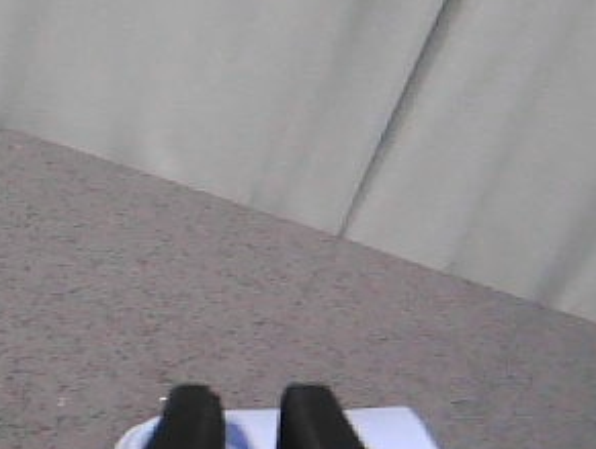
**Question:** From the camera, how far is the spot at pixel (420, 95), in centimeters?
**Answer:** 69.6cm or so.

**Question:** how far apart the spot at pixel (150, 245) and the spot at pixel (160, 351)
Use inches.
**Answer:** Around 4.2in, point to point.

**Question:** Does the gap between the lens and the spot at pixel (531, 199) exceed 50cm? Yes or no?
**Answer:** Yes.

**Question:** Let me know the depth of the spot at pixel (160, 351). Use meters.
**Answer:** Approximately 0.489m.

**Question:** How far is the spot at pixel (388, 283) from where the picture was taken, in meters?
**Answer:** The depth is 0.686m.

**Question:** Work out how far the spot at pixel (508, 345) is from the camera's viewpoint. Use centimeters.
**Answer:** I'd say 68.1cm.

